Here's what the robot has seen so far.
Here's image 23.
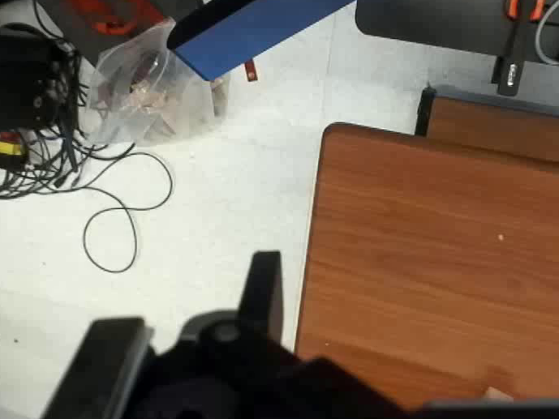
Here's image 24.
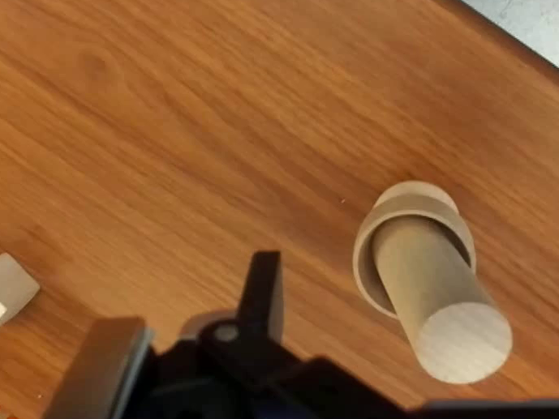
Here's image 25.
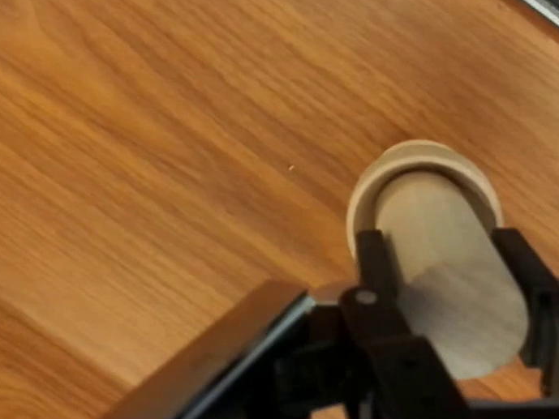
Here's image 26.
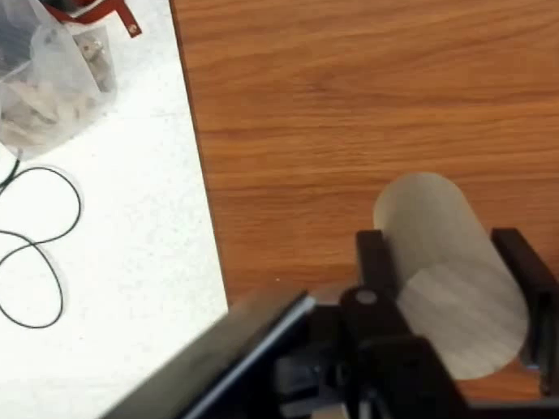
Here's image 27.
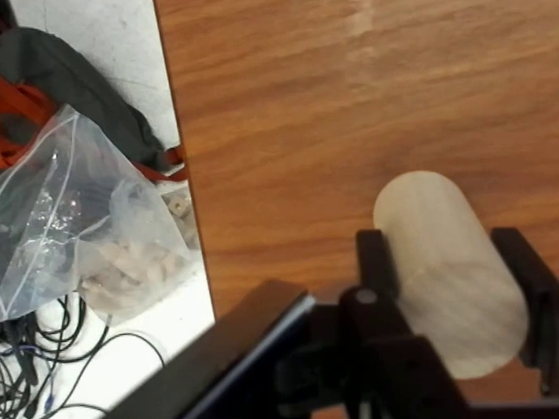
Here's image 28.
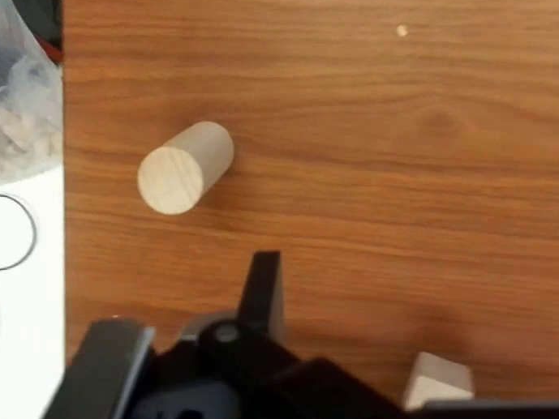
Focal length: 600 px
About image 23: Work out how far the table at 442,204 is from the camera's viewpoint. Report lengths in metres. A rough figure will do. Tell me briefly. It's 0.58m away.
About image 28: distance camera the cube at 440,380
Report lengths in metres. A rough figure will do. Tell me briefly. Depth: 0.30m.
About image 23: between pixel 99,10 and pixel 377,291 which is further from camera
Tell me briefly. Pixel 99,10 is more distant.
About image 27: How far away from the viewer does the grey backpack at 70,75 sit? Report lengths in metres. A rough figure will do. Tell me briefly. Maybe 1.05m.
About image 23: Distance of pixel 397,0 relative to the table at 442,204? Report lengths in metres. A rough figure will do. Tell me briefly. 0.21m or so.
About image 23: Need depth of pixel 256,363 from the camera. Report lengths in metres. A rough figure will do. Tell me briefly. Around 0.11m.
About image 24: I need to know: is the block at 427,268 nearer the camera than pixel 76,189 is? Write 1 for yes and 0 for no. 1
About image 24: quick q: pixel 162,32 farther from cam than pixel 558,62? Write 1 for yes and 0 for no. 0
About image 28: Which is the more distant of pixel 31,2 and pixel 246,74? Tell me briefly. Pixel 31,2 is the farther one.
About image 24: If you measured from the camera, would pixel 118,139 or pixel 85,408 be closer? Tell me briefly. It's pixel 85,408.
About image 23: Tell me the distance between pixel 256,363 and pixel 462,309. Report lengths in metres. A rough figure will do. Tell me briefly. About 0.55m.
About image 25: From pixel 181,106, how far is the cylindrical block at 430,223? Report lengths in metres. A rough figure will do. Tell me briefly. About 0.15m, straight-line.
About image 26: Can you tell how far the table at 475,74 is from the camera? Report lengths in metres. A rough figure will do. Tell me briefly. About 0.32m from the camera.
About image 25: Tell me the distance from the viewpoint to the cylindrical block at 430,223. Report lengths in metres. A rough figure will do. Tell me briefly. 0.15m from the camera.
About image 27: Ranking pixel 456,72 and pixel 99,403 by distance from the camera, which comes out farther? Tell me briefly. Pixel 99,403 is the farther one.
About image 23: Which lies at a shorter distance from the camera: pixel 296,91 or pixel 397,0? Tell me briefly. Pixel 397,0 is nearer.
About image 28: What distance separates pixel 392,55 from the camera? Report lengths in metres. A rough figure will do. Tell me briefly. Somewhere near 0.30m.
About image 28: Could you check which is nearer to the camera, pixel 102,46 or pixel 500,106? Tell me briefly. Pixel 500,106 is nearer the lens.
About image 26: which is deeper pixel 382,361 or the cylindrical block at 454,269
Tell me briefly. It's the cylindrical block at 454,269.
